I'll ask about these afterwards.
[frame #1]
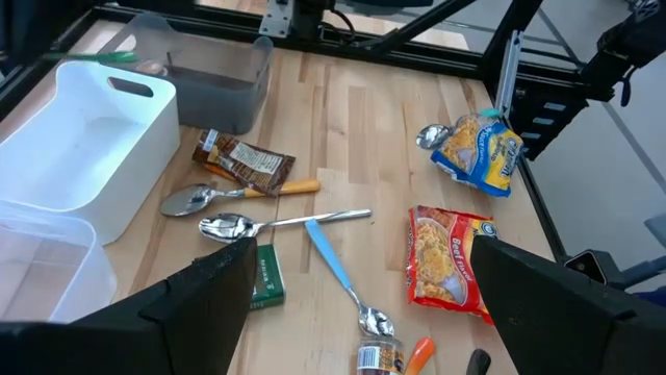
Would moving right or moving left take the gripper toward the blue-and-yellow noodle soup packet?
Right

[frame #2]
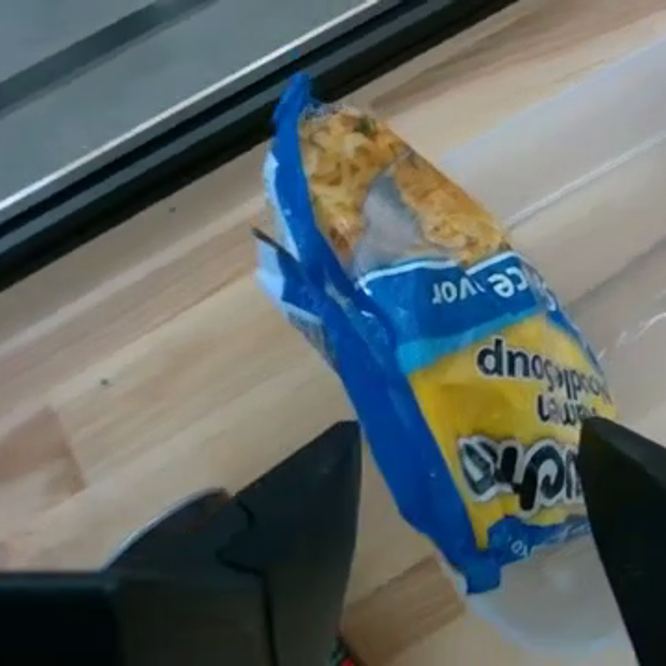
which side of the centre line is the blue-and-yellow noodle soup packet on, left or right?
Right

